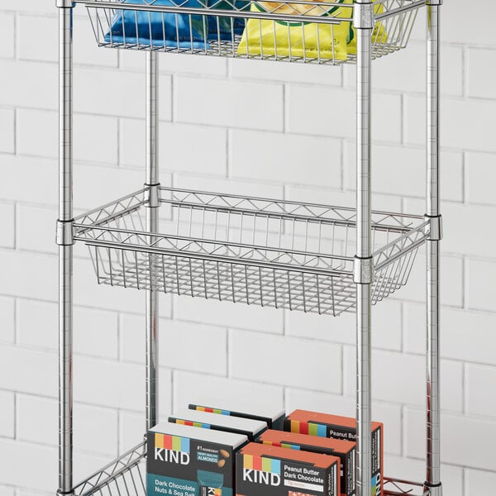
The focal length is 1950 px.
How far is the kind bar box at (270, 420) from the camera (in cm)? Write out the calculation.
Edge pixels: (188, 409), (286, 416)
Actual size ≈ 20.5 cm
Size in the image = sqrt((286 - 188)^2 + (416 - 409)^2) = 98 px
Distance = focal length * actual size / size in the image = 1950 * 20.5 / 98 = 407.9 cm
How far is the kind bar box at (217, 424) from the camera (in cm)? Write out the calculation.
Edge pixels: (170, 416), (263, 432)
Actual size ≈ 19.2 cm
Size in the image = sqrt((263 - 170)^2 + (432 - 416)^2) = 94 px
Distance = focal length * actual size / size in the image = 1950 * 19.2 / 94 = 398.3 cm
